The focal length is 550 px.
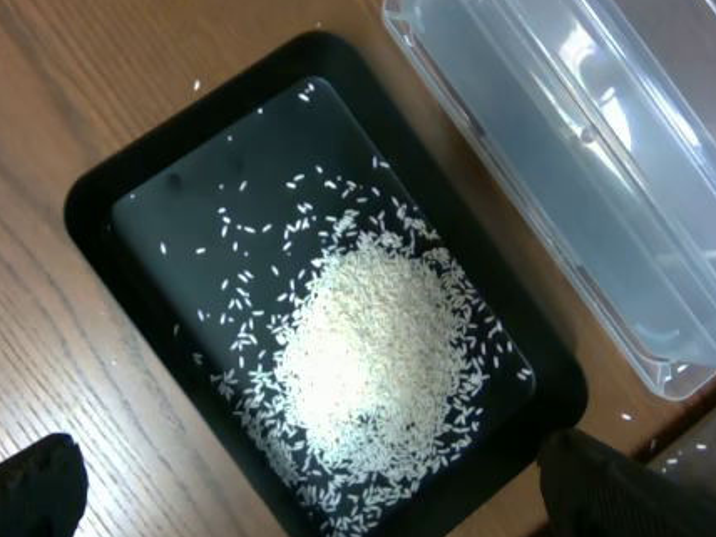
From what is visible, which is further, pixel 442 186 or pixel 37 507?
pixel 442 186

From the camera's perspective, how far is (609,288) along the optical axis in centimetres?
35.7

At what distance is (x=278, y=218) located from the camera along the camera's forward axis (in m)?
0.327

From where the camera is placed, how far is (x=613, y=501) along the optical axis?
0.255 feet

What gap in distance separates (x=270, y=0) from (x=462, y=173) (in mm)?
162

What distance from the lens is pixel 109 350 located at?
0.302 metres

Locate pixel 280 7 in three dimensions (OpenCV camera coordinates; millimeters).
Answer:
(-49, -163, 335)

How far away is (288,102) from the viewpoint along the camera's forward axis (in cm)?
33.3

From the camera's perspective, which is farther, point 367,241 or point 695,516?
point 367,241

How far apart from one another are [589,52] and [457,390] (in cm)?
24.2

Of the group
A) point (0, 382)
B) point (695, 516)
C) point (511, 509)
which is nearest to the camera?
point (695, 516)

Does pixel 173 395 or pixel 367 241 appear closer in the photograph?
pixel 173 395

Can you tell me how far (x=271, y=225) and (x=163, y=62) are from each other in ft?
0.387

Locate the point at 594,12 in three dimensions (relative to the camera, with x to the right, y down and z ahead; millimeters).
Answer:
(157, -171, 376)

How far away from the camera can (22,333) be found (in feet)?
0.959

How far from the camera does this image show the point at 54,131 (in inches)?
11.88

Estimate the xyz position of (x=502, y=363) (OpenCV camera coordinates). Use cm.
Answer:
(9.0, 6.0, 35.2)

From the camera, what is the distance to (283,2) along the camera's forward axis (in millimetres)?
336

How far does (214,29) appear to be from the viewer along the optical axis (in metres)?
0.325

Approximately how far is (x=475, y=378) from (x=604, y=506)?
0.272 m

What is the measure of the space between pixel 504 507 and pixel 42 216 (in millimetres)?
330

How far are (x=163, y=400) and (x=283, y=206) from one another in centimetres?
13.5

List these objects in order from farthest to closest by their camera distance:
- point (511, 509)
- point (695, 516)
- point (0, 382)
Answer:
1. point (511, 509)
2. point (0, 382)
3. point (695, 516)
